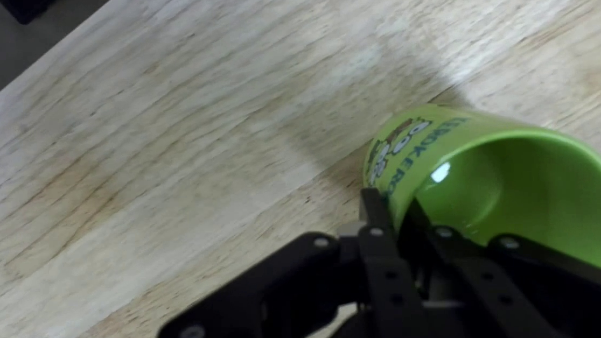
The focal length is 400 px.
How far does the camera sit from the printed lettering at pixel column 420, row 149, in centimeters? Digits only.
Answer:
14.9
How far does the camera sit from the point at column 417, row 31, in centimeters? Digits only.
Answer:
20.9
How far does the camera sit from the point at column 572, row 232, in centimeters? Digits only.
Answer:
16.2
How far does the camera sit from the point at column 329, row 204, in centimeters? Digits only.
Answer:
24.1
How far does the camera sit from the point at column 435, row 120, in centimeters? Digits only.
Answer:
16.6
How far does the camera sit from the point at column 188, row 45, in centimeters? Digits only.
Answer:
21.2
